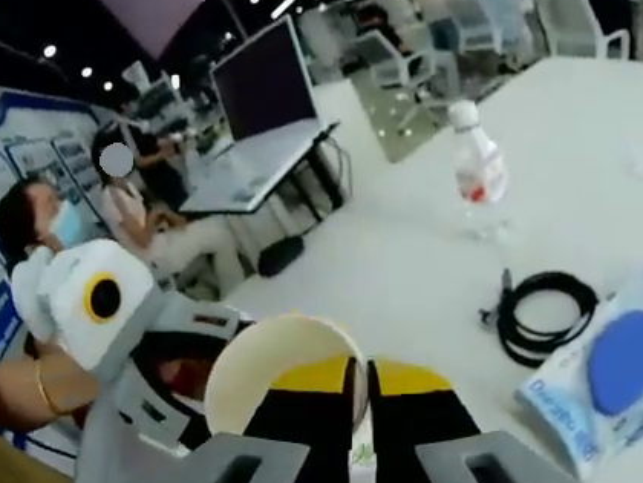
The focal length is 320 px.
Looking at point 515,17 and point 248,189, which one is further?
point 515,17

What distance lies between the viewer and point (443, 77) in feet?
8.132

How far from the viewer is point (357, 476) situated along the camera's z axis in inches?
9.50

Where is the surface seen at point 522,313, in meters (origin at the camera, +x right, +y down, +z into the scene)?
(0.200, 0.077, 0.278)

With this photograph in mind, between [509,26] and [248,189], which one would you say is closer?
[248,189]

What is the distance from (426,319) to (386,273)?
103mm

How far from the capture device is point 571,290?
25.4cm

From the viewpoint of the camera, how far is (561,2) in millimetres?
1243

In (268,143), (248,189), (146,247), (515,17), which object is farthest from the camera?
(515,17)

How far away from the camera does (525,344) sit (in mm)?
248

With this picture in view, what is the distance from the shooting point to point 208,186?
741 millimetres

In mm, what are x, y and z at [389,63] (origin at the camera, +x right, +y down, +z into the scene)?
(518, -1413, 2269)

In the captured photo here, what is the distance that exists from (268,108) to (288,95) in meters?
0.076

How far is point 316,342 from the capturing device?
0.133 metres

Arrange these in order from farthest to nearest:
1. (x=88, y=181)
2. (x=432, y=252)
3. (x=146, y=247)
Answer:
1. (x=88, y=181)
2. (x=146, y=247)
3. (x=432, y=252)

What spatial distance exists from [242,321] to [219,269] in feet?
4.941

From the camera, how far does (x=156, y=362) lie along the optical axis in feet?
0.612

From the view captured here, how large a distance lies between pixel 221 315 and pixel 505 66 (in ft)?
9.867

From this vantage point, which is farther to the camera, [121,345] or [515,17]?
[515,17]

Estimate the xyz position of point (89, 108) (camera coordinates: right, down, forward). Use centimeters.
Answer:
(-323.9, -169.4, 332.1)

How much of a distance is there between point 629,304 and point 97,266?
40.6cm

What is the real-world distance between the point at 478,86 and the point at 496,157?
288.6 cm

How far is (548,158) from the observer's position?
16.52 inches
